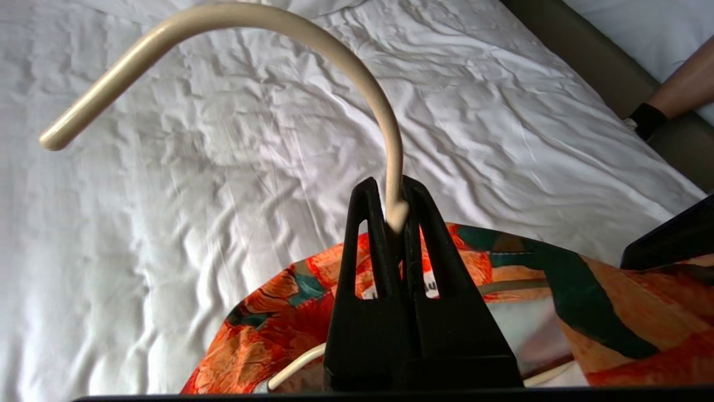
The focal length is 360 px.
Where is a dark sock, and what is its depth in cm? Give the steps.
Location: (647, 120)
Edge pixels: (635, 109), (656, 130)
Span in the image = √((656 - 635)² + (130 - 109)²) = 30 px
Actual span ≈ 7.8 cm
Distance = focal length · actual span / span in the image = 360 · 7.8 / 30 = 93.6 cm
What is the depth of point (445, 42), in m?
0.73
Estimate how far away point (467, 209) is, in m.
0.53
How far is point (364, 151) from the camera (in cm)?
58.1
